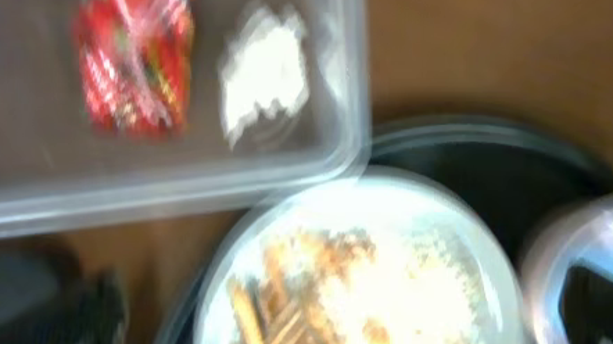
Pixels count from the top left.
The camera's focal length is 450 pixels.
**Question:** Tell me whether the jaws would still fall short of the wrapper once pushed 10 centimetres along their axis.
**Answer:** yes

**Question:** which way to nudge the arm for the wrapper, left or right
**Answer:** I'm going with left.

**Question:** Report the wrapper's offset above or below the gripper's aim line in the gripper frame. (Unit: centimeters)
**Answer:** About 1.7 centimetres up.

